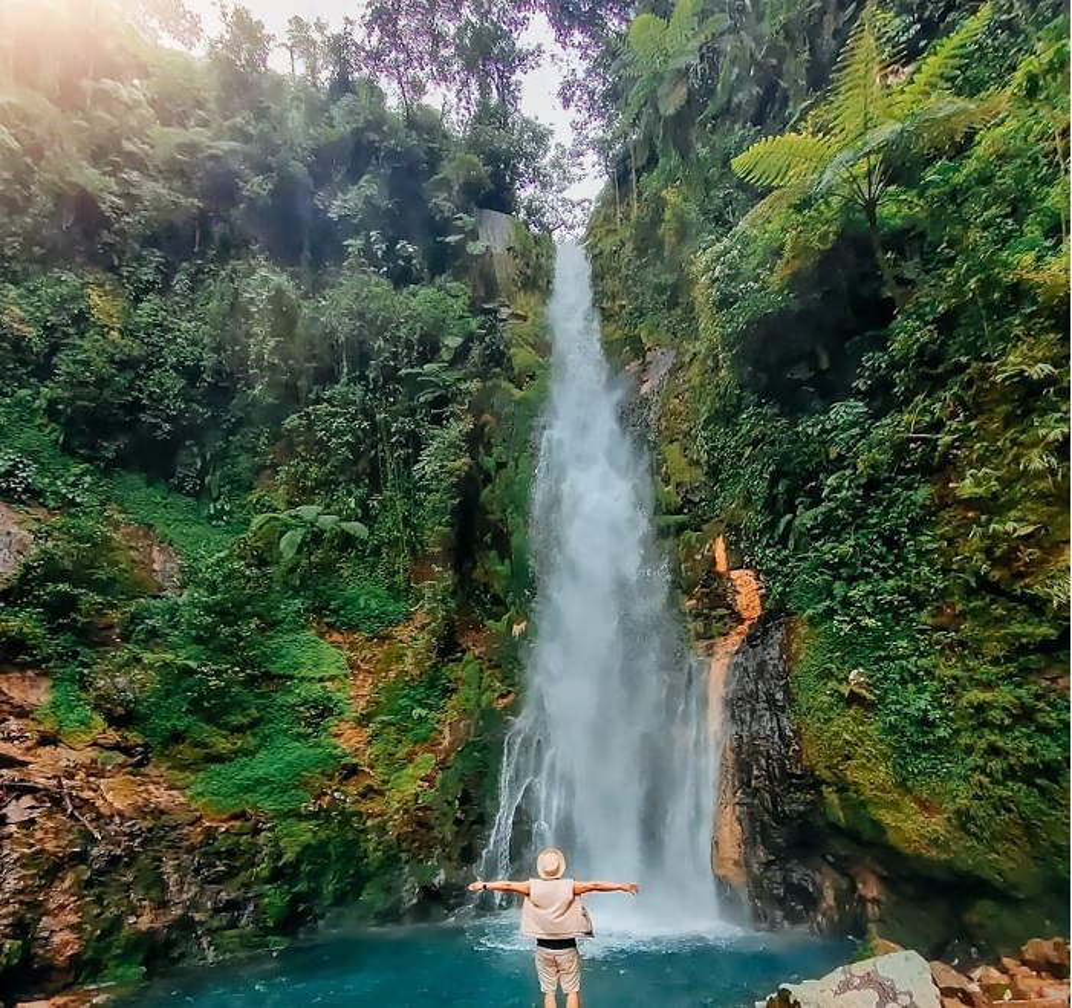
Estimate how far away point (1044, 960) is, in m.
4.34
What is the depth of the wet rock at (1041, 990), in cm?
413.7
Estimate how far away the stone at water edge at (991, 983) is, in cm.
431.2
